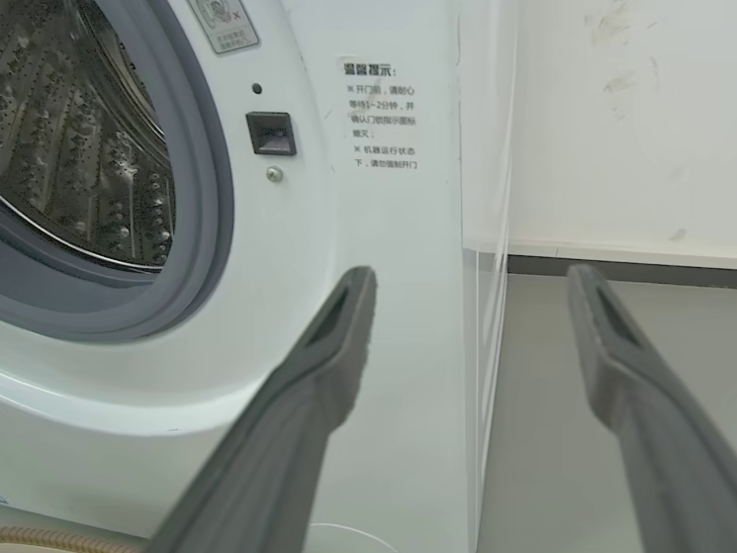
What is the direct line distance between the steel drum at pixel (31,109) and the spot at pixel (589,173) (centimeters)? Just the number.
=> 76.1
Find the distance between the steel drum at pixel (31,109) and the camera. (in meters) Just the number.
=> 0.611
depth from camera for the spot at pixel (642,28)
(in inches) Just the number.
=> 24.4
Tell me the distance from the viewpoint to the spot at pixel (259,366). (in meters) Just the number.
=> 0.374
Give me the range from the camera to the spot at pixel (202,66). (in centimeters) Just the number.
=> 25.2
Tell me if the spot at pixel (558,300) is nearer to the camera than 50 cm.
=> no
